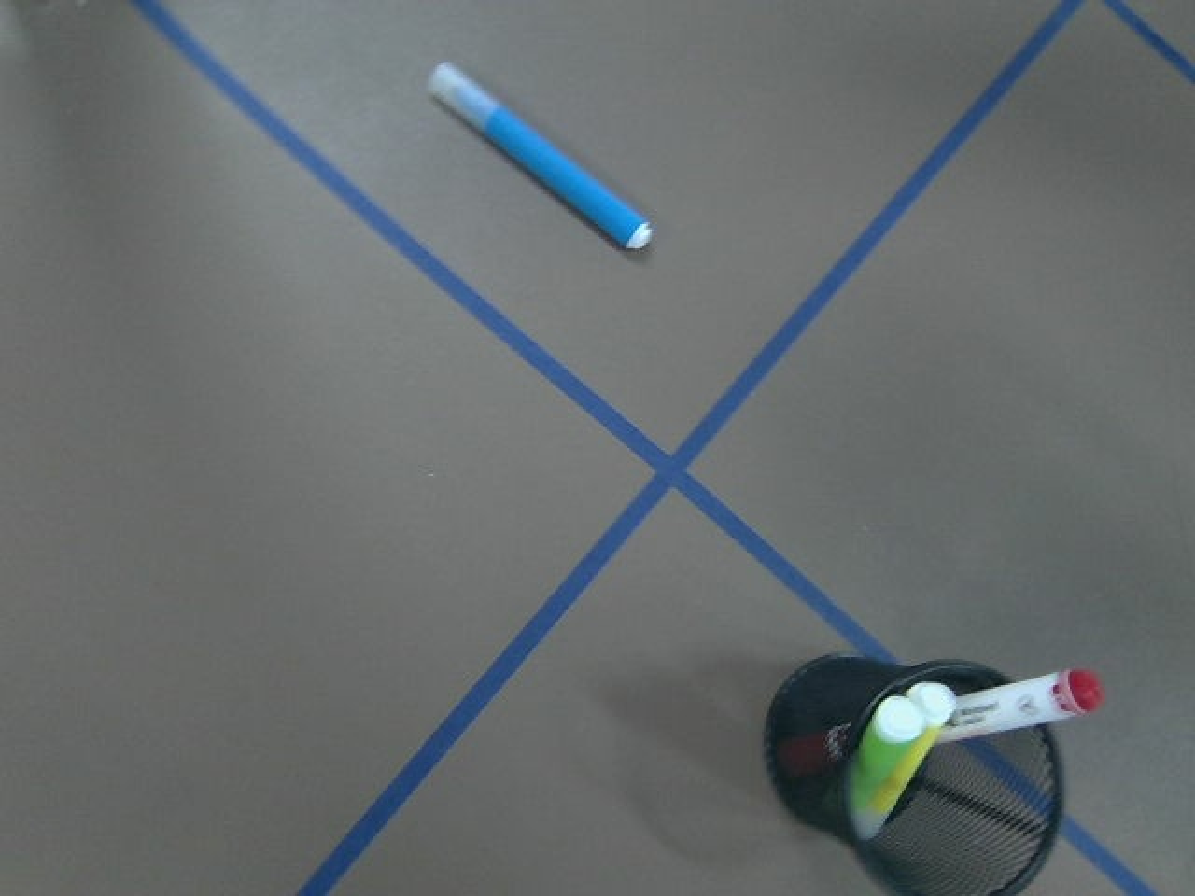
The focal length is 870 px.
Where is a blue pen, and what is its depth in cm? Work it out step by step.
Position in the image: (450, 84)
Edges: (433, 73), (647, 242)
Span in pixels = √((647 - 433)² + (242 - 73)²) = 273 px
Physical span ≈ 14.2 cm
Depth = focal length · physical span / span in pixels = 870 · 14.2 / 273 = 45.3 cm
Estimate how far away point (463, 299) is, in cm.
43.5
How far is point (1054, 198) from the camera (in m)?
0.465
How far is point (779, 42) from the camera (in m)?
0.465
